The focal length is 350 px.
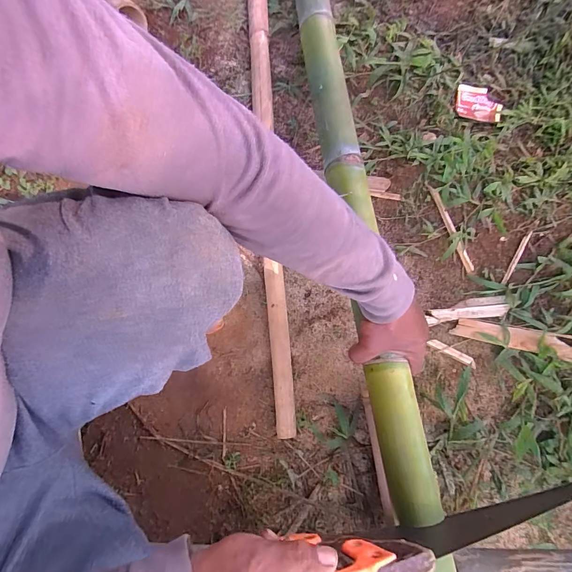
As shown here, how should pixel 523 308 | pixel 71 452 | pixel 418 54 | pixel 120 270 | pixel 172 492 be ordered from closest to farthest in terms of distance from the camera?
pixel 120 270 → pixel 71 452 → pixel 172 492 → pixel 523 308 → pixel 418 54

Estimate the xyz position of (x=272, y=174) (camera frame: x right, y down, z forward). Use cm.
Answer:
(-1.0, -8.4, 26.3)

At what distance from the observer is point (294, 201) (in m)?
0.282

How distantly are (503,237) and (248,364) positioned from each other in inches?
20.15

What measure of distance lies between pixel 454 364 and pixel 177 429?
0.470 meters

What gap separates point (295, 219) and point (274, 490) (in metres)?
0.440

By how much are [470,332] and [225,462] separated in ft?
1.501

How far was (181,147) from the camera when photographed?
205 mm

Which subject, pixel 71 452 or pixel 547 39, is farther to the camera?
pixel 547 39

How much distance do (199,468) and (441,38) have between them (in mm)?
951

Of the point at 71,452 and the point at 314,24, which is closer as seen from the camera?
the point at 71,452

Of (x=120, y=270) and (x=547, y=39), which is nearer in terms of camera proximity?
(x=120, y=270)

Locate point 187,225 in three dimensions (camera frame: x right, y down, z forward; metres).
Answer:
(-0.066, -0.040, 0.231)

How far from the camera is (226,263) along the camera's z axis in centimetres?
25.2

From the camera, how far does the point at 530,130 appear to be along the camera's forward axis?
67.3 centimetres

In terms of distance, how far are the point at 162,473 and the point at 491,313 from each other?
605mm

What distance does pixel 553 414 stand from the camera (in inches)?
21.91

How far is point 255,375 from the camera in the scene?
58.0 centimetres

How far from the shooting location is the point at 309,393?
1.878 ft

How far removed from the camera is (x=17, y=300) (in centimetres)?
22.6

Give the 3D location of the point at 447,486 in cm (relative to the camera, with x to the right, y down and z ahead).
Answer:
(24.7, 30.8, 53.3)

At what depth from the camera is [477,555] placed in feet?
1.356

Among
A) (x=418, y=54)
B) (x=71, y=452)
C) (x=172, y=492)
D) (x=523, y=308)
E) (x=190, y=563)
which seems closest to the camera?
(x=190, y=563)
